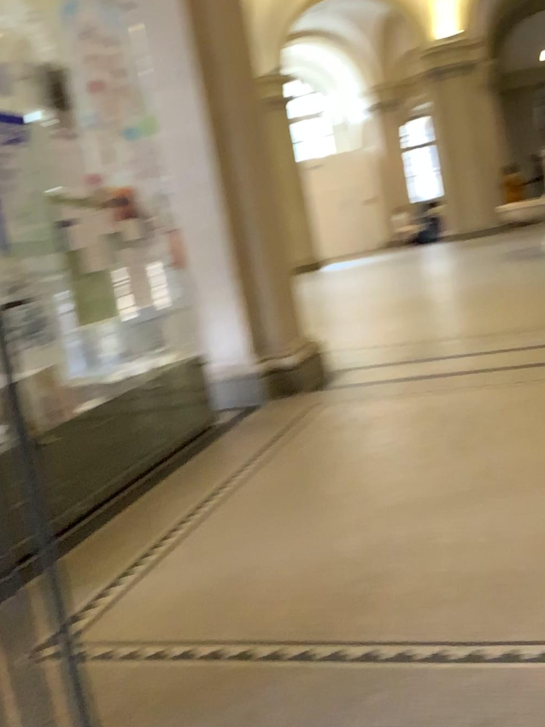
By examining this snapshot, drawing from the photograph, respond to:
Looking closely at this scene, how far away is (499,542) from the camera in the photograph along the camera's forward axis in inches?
105

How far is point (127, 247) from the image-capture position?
451 cm

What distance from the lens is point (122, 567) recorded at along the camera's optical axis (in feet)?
9.87

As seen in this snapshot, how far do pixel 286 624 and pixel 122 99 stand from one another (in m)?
3.22

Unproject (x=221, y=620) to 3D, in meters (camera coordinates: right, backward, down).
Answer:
(-0.14, -2.46, 0.71)

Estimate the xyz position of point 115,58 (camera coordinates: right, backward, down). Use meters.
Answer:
(-0.84, -4.58, -1.62)

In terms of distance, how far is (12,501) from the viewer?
128 inches

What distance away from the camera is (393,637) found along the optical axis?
2197mm

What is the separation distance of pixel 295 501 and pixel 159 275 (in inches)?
76.0

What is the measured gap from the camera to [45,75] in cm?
388

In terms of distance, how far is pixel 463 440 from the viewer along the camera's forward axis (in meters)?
3.81

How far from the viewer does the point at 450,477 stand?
3359 millimetres

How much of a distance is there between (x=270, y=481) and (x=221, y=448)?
0.78 m

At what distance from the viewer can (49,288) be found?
3.74 meters

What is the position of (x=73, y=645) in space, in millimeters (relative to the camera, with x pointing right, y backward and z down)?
(-496, -2197, 702)
